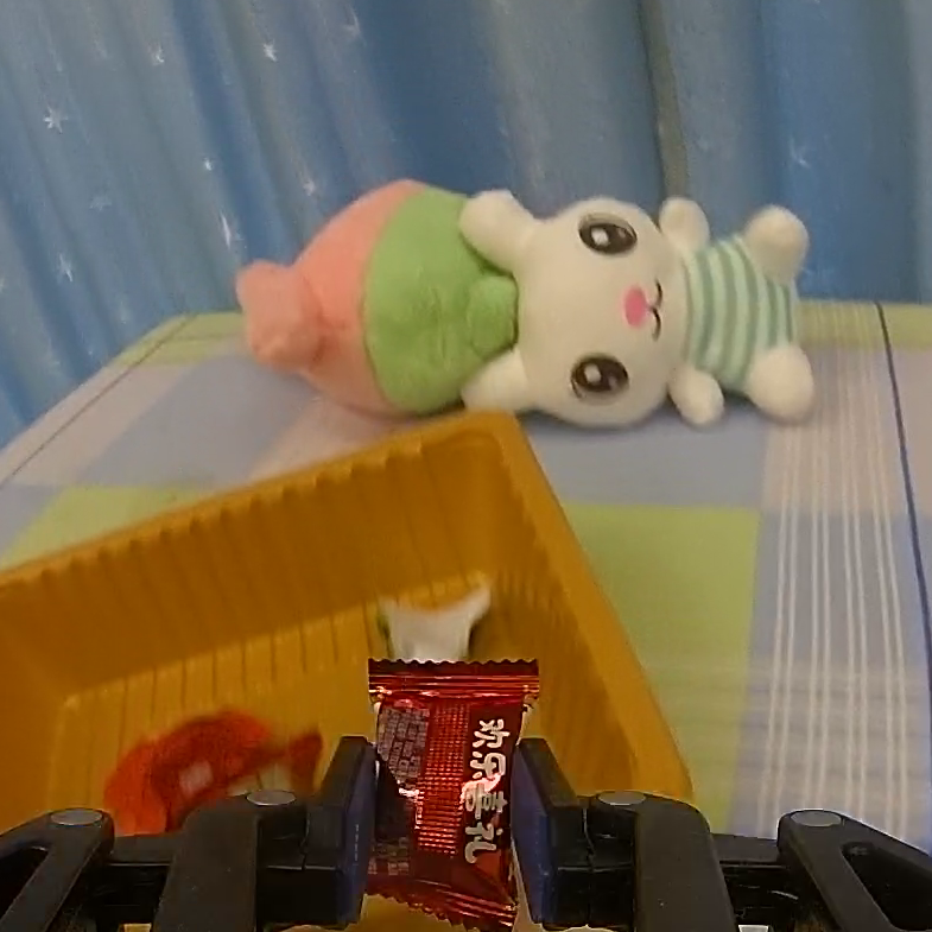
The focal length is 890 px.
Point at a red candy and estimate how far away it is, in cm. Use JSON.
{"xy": [447, 720], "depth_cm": 14.7}
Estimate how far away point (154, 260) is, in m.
0.84
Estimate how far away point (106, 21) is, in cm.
65.9
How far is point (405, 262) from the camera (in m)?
0.46
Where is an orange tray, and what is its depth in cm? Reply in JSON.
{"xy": [249, 596], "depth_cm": 39.3}
